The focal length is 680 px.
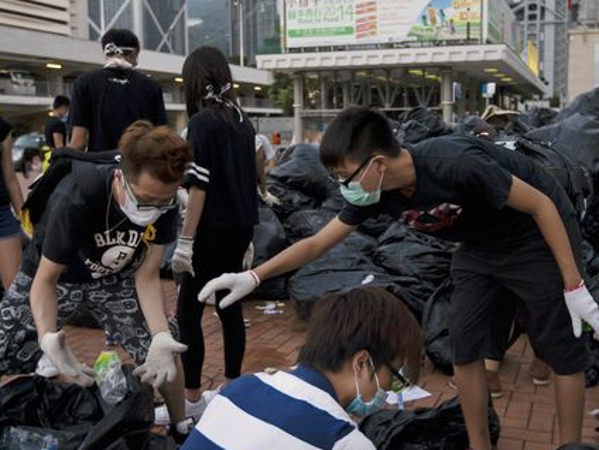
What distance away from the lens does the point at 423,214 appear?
7.23 ft

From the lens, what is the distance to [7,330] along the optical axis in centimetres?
255

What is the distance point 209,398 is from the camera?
3150mm

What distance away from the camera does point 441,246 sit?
424cm

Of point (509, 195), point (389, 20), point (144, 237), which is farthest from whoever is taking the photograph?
point (389, 20)

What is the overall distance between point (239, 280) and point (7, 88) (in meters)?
38.6

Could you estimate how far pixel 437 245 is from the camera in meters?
4.26

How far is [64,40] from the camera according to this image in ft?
134

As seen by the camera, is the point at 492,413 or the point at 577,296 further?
the point at 492,413

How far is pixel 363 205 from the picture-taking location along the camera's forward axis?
224 cm

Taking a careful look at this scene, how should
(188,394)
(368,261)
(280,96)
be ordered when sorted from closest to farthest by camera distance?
(188,394) < (368,261) < (280,96)

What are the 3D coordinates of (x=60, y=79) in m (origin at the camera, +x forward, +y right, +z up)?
(43.33, -14.61, 8.92)

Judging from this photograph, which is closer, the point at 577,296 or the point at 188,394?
the point at 577,296

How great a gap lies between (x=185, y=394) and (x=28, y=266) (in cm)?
90

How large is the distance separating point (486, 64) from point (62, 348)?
43.1 meters

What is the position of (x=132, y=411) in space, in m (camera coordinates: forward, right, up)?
(2.21, -0.52, -0.58)

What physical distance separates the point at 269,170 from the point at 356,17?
131 feet

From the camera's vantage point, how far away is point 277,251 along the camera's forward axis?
5023mm

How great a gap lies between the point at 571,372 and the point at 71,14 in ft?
267

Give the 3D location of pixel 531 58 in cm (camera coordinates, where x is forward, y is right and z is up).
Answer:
(7694, 2696, 1927)

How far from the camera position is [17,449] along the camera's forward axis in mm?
2394

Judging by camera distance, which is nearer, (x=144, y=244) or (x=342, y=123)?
(x=342, y=123)

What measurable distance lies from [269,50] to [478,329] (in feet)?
246
